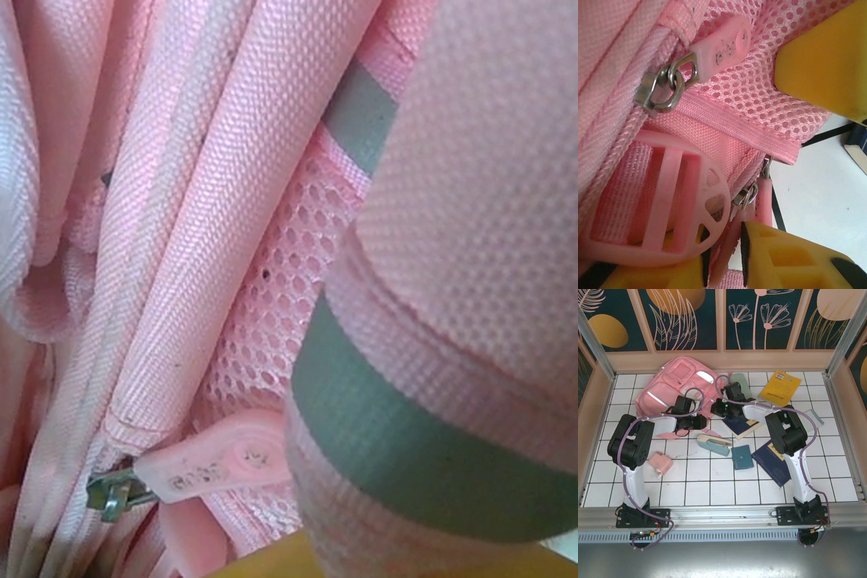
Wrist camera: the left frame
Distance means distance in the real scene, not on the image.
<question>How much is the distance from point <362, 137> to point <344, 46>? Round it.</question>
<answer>1cm.</answer>
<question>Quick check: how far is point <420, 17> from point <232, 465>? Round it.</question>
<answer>7cm.</answer>
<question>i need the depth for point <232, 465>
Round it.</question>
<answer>11cm.</answer>
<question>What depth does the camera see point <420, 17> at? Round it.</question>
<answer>8cm.</answer>
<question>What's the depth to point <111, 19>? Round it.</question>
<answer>10cm.</answer>
